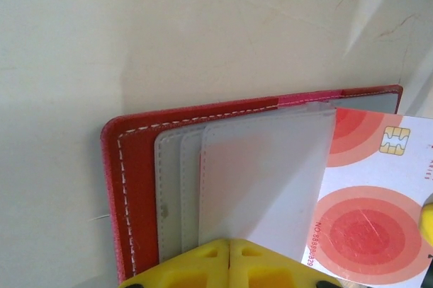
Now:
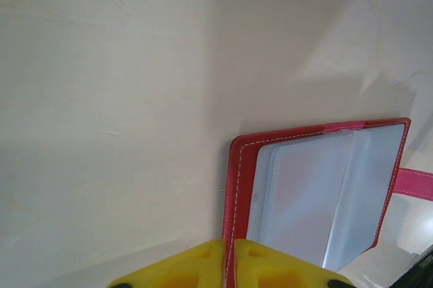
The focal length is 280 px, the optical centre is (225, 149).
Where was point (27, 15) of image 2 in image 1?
out of view
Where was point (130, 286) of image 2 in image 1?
on the gripper
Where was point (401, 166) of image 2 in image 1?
hidden
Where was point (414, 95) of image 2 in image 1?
[407, 49]
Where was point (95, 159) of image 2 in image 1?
out of view
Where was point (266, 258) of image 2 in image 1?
on the gripper
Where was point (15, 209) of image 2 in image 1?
out of view
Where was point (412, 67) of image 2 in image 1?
[402, 11]
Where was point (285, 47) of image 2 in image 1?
out of view
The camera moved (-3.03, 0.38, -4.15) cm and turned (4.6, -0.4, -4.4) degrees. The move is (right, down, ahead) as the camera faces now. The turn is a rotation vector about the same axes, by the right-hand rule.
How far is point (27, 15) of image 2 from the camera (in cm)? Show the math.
Same point in image 1: out of view, so can't triangulate
Depth ≈ 6.0 cm
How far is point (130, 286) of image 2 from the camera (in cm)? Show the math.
Same point in image 1: it moves with the camera, so can't triangulate
Depth ≈ 6.3 cm
